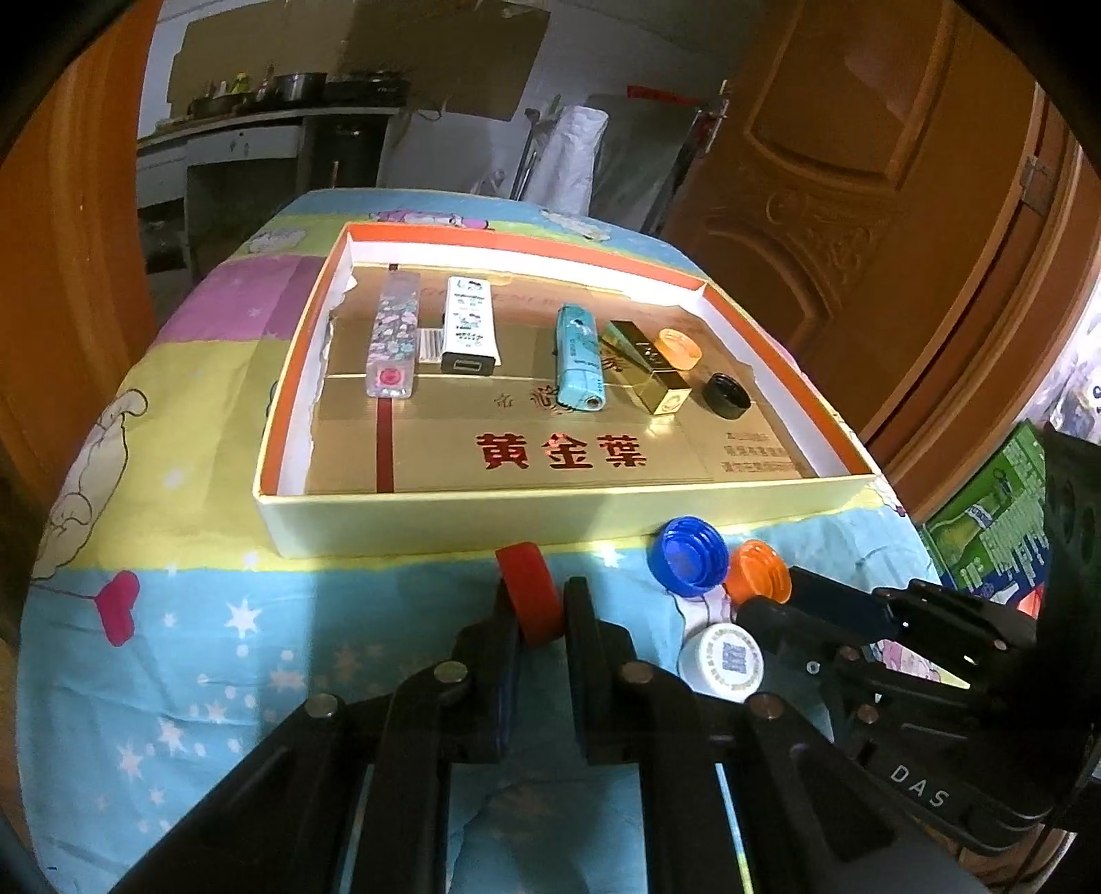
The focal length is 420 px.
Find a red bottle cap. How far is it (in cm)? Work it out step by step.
Location: (530, 598)
Opposite edges: (515, 544), (550, 641)
Size in the image = sqrt((550 - 515)^2 + (641 - 544)^2) = 103 px
True size: about 2.7 cm
Depth = focal length * true size / size in the image = 420 * 2.7 / 103 = 11.0 cm
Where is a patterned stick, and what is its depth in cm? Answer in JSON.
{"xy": [394, 340], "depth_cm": 16.1}
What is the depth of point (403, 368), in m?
0.159
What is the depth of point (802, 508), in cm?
19.2
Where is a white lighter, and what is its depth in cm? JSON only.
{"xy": [470, 323], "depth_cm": 19.5}
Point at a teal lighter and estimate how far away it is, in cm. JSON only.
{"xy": [580, 357], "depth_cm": 20.1}
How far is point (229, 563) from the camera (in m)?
0.105
